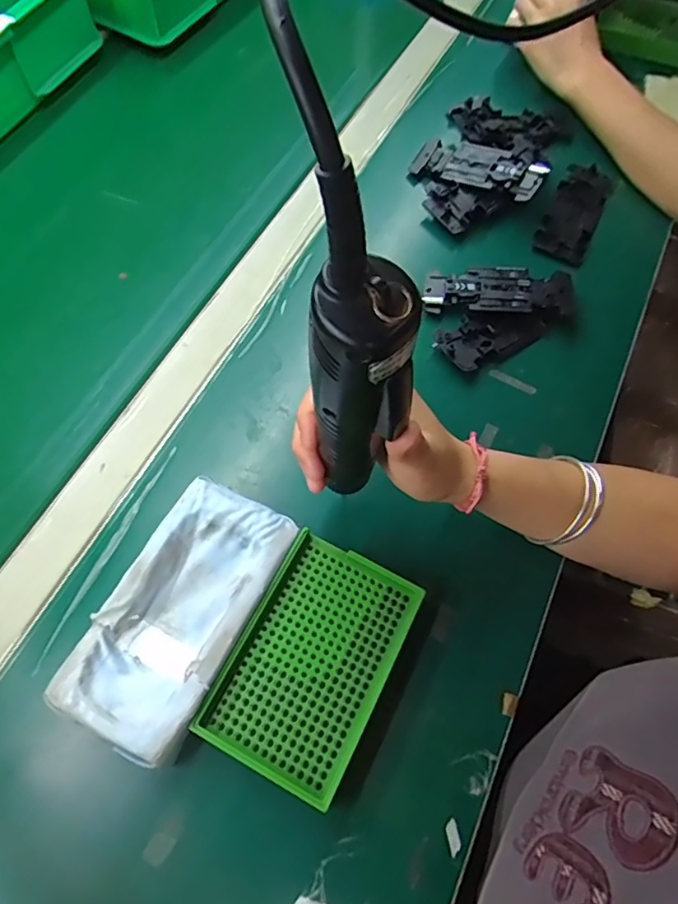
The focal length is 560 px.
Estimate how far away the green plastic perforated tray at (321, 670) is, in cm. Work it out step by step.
Edge pixels: (369, 559), (255, 772)
Physical size ≈ 15.1 cm
Size in pixels = √((369 − 255)² + (772 − 559)²) = 242 px
Depth = focal length × physical size / size in pixels = 560 × 15.1 / 242 = 34.9 cm
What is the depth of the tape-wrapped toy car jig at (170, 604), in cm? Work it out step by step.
Edge pixels: (237, 493), (102, 739)
Physical size ≈ 17.5 cm
Size in pixels = √((237 − 102)² + (739 − 493)²) = 281 px
Depth = focal length × physical size / size in pixels = 560 × 17.5 / 281 = 34.9 cm
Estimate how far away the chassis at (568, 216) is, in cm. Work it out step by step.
Edge pixels: (595, 165), (553, 258)
Physical size ≈ 9.9 cm
Size in pixels = √((595 − 553)² + (258 − 165)²) = 102 px
Depth = focal length × physical size / size in pixels = 560 × 9.9 / 102 = 54.4 cm
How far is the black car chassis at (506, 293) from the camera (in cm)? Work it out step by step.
Edge pixels: (423, 290), (573, 295)
Physical size ≈ 13.0 cm
Size in pixels = √((573 − 423)² + (295 − 290)²) = 150 px
Depth = focal length × physical size / size in pixels = 560 × 13.0 / 150 = 48.5 cm
